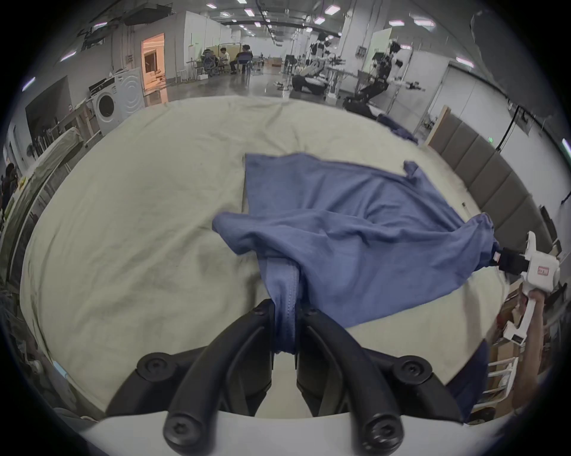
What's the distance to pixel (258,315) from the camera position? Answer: 8.6 cm
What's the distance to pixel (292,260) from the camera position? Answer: 14.0 cm
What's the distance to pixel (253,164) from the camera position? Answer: 31.2 cm
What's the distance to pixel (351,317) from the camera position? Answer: 17.7 cm
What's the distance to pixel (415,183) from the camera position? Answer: 38.9 cm
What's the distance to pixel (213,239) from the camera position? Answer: 21.1 cm
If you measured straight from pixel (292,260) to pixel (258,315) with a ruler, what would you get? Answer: 6.2 cm
